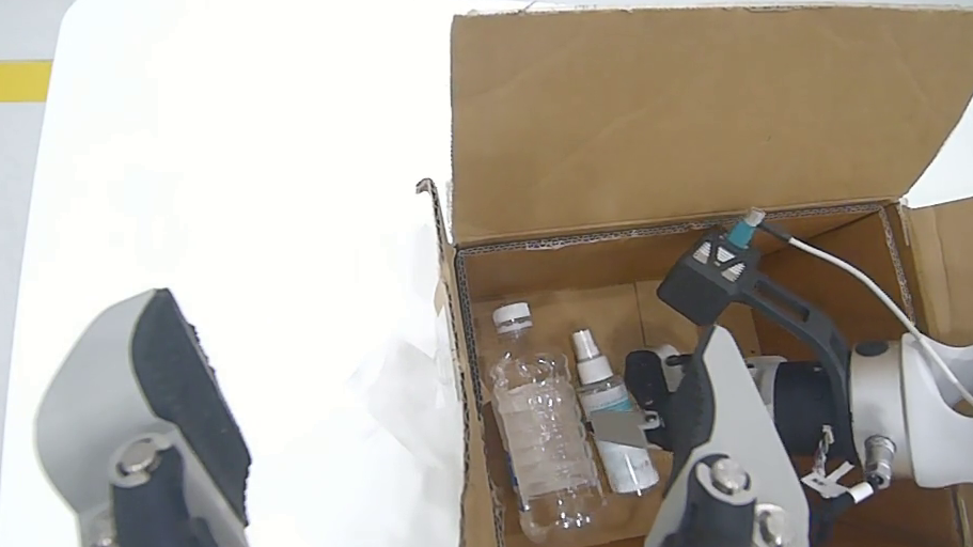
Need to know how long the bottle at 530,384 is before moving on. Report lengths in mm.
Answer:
181mm
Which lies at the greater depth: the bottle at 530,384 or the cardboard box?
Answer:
The bottle
